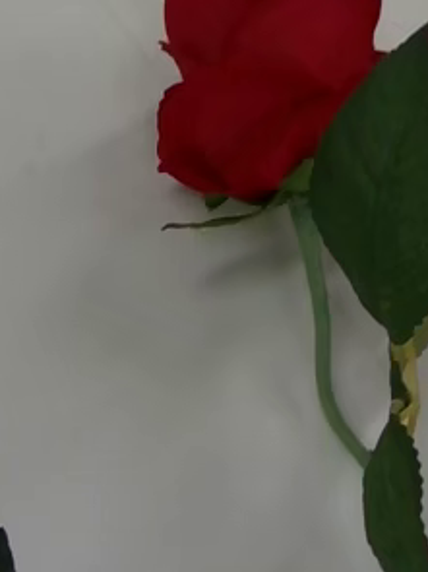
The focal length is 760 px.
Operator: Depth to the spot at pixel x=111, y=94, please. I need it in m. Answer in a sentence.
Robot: The spot at pixel x=111, y=94 is at a depth of 0.253 m.
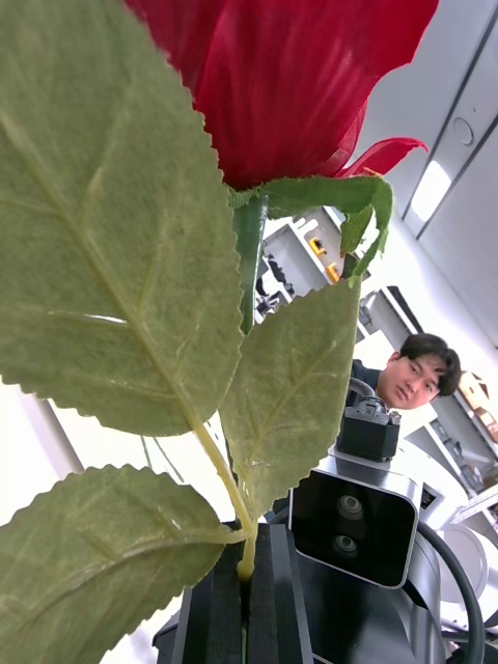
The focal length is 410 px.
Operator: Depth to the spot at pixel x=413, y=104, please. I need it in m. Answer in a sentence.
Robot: The spot at pixel x=413, y=104 is at a depth of 3.626 m.
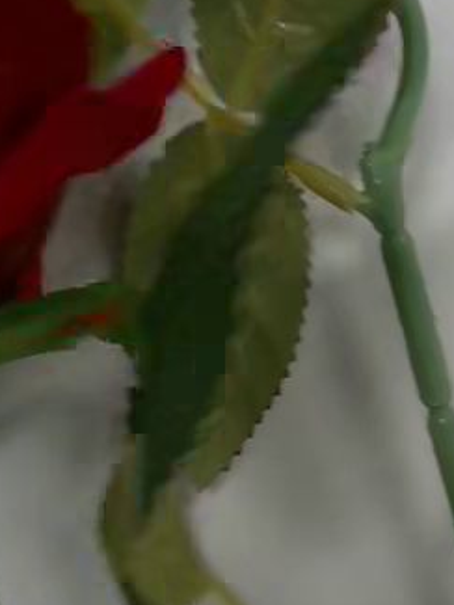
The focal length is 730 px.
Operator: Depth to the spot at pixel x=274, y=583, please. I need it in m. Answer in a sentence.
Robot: The spot at pixel x=274, y=583 is at a depth of 0.123 m.
